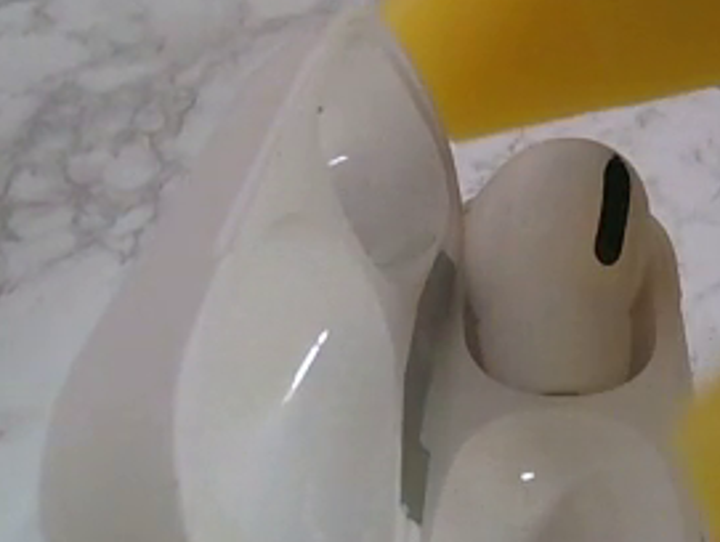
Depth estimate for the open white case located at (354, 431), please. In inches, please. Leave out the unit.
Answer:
2.6
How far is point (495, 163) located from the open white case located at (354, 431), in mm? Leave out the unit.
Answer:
527
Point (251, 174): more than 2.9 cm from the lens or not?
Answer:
Yes
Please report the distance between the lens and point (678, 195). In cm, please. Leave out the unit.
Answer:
58.5
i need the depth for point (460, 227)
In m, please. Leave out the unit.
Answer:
0.089
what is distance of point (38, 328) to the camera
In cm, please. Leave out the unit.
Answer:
47.3
